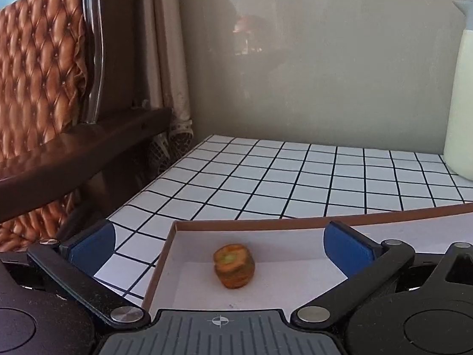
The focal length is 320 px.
The real width of the orange-brown fruit at column 234, row 266 is roughly 34 millimeters.
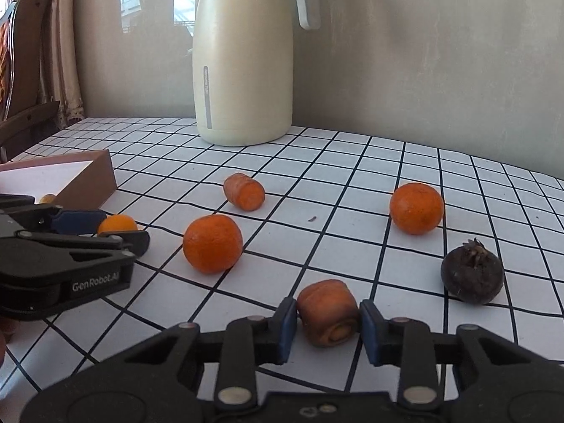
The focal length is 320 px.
The real width of the carrot chunk at column 330, row 312 is roughly 26 millimeters.
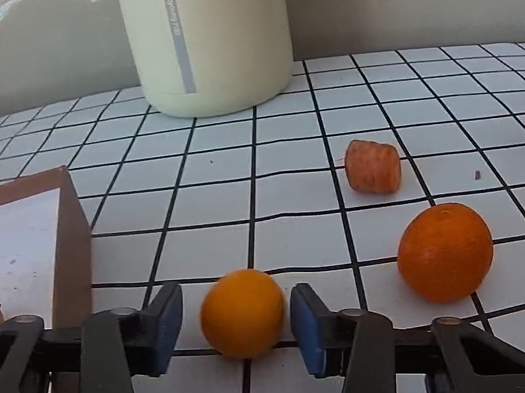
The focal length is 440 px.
The real width of the small orange at column 242, row 313 is roughly 32 millimeters.
